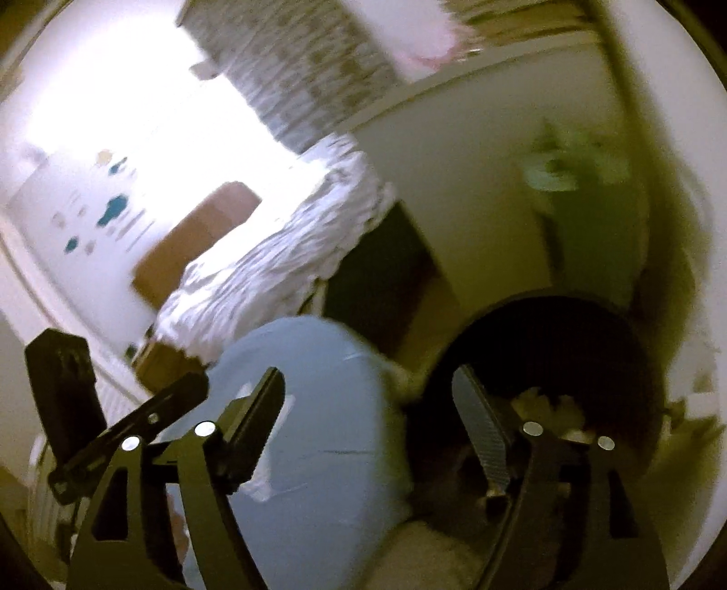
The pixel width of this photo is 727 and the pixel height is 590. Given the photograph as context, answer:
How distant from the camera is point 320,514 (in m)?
0.193

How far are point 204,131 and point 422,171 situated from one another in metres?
2.851

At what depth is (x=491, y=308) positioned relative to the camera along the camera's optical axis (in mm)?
315

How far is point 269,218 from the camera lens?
7.107 feet

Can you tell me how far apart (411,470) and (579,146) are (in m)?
0.395

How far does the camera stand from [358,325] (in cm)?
88.5

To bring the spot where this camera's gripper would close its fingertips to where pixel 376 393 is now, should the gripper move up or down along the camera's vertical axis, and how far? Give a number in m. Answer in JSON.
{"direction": "down", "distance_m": 0.052}

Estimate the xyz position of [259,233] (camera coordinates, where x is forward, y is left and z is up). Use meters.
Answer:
(2.022, 0.821, 0.538)

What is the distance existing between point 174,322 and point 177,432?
1.654m

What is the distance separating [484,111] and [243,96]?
231.7cm

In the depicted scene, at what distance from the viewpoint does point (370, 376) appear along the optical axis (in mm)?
285

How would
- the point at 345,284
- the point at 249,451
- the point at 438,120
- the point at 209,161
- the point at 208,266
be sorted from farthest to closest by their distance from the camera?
the point at 209,161 → the point at 208,266 → the point at 345,284 → the point at 438,120 → the point at 249,451

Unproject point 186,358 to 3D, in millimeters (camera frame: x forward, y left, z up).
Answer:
(1899, 1442, -446)

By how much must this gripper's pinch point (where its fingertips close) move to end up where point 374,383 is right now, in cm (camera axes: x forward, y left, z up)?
(14.7, -0.8, -4.5)

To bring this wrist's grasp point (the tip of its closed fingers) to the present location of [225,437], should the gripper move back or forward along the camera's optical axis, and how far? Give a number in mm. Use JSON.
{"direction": "back", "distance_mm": 56}

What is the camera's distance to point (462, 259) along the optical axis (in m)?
0.721

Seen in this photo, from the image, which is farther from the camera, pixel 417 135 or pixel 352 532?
pixel 417 135

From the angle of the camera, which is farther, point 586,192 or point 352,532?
point 586,192

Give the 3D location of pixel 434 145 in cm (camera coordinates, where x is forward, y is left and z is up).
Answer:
(49.4, -13.9, 32.1)

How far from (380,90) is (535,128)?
1487 mm

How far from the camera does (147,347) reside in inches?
70.04

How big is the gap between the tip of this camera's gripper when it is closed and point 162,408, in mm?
118

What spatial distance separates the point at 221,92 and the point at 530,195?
2.700 metres

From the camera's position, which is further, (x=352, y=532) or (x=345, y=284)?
(x=345, y=284)

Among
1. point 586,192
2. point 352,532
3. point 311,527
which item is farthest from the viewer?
point 586,192

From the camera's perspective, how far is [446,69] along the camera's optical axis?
0.349m

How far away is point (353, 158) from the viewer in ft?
4.471
